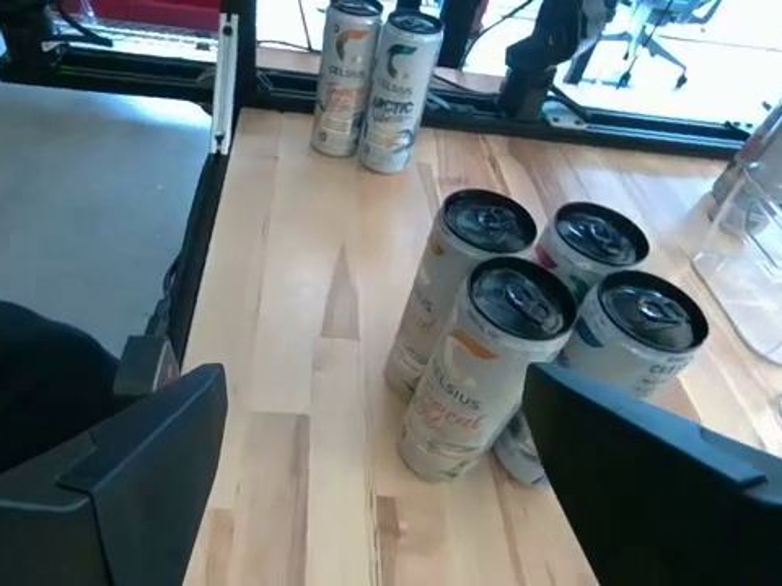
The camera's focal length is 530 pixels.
how far ahead along the gripper direction is the soda can @ (509, 326)
(1) 0.208 m
(2) 0.127 m

2

how far ahead along the gripper direction is the dark-topped can @ (592, 243)
(1) 0.091 m
(2) 0.190 m
(3) 0.044 m
(4) 0.021 m

2

